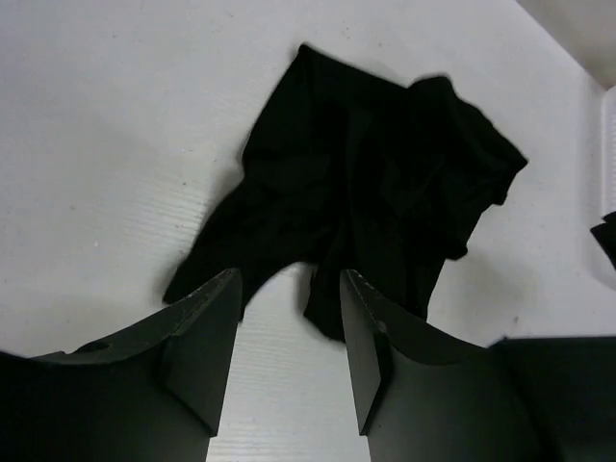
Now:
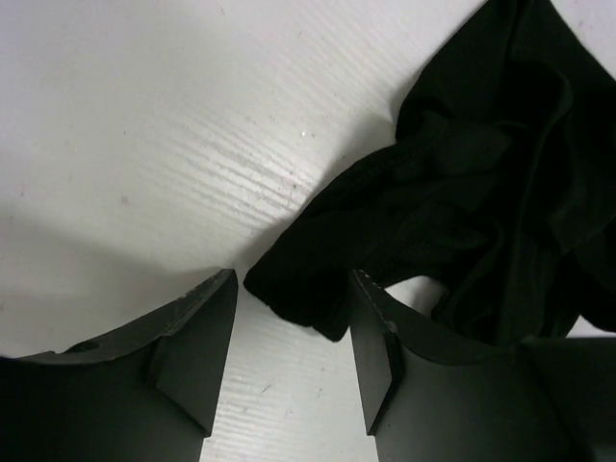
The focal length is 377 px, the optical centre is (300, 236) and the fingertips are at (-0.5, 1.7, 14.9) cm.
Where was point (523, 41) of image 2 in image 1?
[321, 86]
